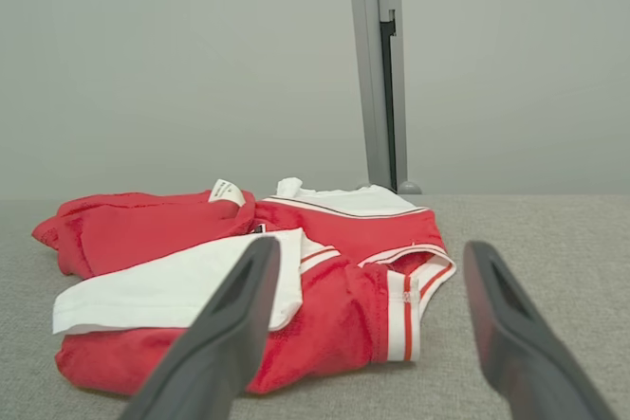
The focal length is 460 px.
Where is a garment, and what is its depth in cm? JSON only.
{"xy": [361, 240], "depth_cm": 34.0}
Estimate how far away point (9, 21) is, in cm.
70.9
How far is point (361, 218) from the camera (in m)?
0.378
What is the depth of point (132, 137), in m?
0.778
